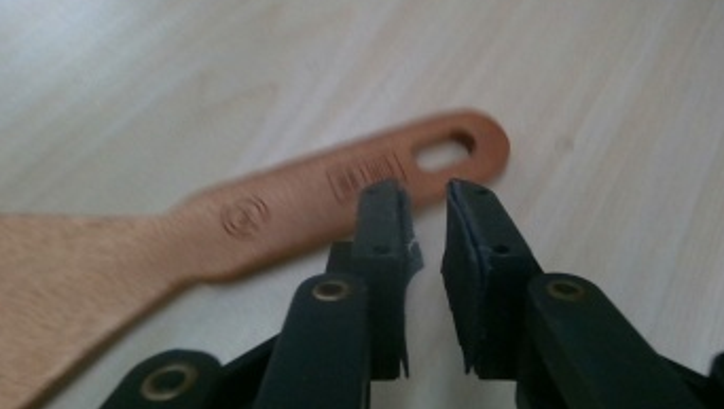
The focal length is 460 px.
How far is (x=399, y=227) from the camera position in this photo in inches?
3.32

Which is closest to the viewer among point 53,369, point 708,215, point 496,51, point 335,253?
point 335,253

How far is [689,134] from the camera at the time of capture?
0.481 feet

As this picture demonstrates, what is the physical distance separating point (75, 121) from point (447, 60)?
0.119 m

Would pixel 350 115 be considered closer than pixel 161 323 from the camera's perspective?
No

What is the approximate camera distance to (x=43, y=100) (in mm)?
142

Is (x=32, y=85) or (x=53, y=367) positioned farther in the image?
(x=32, y=85)

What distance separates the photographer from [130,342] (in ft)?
0.378

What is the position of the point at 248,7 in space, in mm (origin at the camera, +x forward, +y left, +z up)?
(160, 40, 69)

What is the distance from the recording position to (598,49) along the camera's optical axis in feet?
0.523

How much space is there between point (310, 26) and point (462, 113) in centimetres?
6.2

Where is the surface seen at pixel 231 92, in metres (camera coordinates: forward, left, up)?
(0.146, 0.041, 0.036)

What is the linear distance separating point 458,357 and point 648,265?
6.2 centimetres

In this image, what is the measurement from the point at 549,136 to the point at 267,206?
0.296 ft

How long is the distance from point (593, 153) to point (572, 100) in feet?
0.067

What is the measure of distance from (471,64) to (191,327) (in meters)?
0.118

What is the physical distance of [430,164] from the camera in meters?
0.138

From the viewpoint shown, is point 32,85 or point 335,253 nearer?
point 335,253

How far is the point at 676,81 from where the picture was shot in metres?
0.155

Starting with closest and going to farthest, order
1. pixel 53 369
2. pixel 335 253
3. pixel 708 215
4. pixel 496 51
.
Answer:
pixel 335 253
pixel 53 369
pixel 708 215
pixel 496 51

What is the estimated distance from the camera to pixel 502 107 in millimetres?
147

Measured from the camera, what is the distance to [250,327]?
4.64 inches

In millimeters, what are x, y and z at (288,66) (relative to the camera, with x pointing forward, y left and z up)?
(150, 24, 45)
